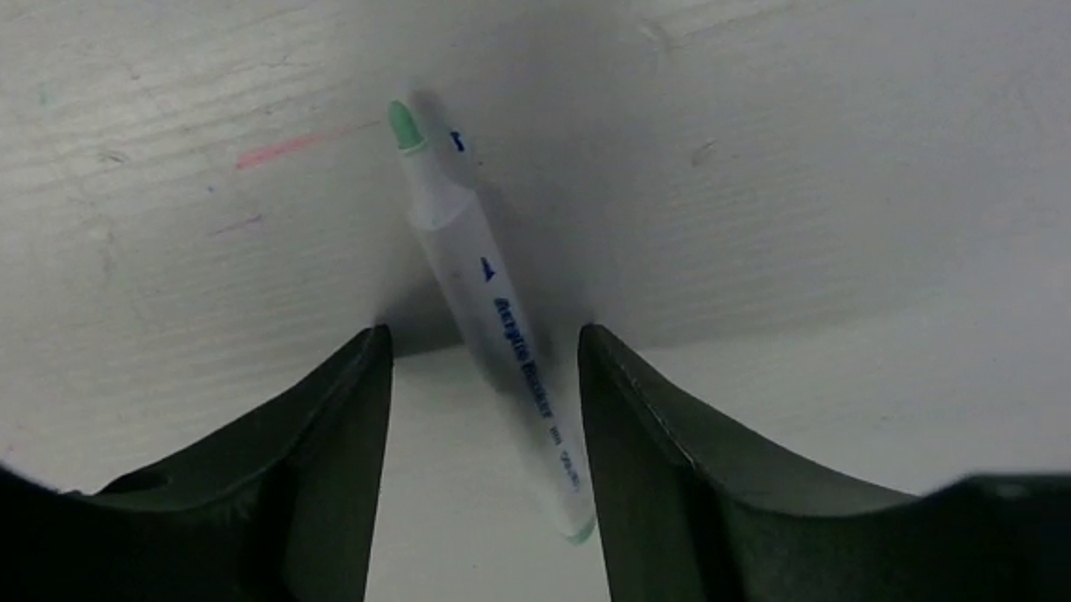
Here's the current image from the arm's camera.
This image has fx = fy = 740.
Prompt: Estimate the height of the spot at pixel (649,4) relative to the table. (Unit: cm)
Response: 0.0 centimetres

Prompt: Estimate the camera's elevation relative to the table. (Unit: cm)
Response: 11.7 centimetres

